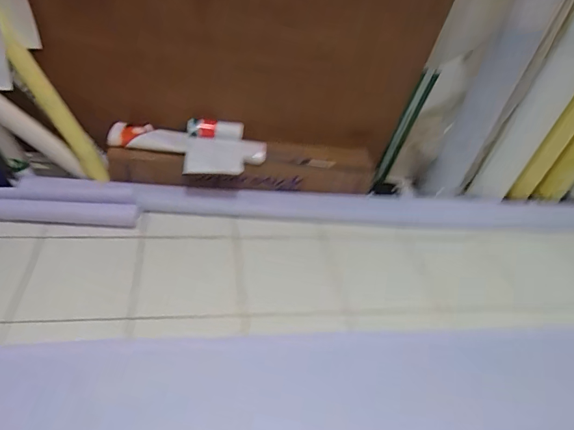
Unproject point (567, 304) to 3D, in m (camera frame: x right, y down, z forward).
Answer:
(0.947, 0.304, 1.421)

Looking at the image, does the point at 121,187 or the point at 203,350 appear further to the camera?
the point at 121,187

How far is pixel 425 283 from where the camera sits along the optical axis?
1323 millimetres

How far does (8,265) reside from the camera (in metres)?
1.110

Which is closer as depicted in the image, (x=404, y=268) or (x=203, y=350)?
(x=203, y=350)

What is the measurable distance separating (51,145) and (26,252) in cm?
36.3

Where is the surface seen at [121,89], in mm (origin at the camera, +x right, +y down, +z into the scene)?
(-586, -444, 1331)

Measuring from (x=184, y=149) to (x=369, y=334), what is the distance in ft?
2.672

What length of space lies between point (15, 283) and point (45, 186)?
1.092ft

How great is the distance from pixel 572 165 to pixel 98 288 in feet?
6.049

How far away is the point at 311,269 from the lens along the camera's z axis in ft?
4.300

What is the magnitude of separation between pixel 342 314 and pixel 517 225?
2.859ft

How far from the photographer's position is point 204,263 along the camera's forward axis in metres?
1.273

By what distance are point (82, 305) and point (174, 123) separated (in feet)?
2.314

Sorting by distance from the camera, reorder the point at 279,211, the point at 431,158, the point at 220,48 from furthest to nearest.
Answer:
the point at 431,158, the point at 279,211, the point at 220,48

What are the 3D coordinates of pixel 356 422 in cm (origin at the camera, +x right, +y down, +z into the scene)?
(14.8, 45.0, 86.3)

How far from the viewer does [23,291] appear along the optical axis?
1099 millimetres

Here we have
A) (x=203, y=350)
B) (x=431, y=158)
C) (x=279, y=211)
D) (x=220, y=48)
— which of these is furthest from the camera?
(x=431, y=158)

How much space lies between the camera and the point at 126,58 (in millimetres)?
1275

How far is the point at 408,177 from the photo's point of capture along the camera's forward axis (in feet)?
5.504

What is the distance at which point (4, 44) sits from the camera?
3.426 feet

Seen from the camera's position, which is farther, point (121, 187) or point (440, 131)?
point (440, 131)

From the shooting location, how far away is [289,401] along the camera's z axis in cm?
91.1
